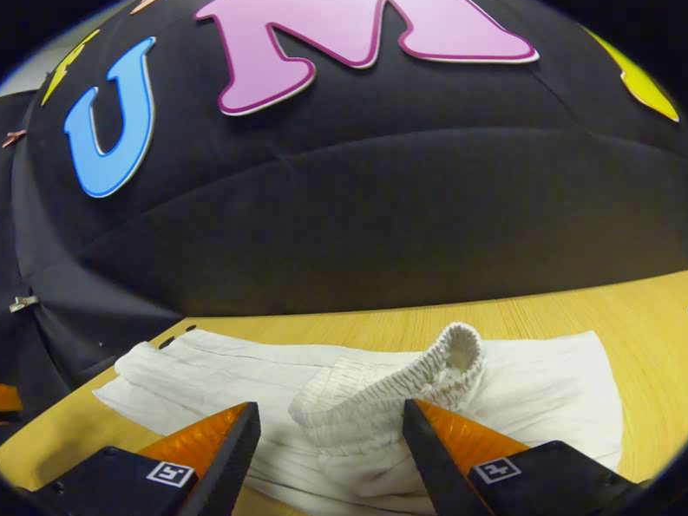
The trousers at (252, 374) sits 0.287 meters from the camera.
The additional distance from the camera to point (232, 316), beyond point (202, 462), is 0.421 meters.
The segment joining the trousers at (252, 374) and point (147, 273) has a length of 0.383 meters.
Out of point (149, 192) and point (179, 384), closest to the camera is point (179, 384).
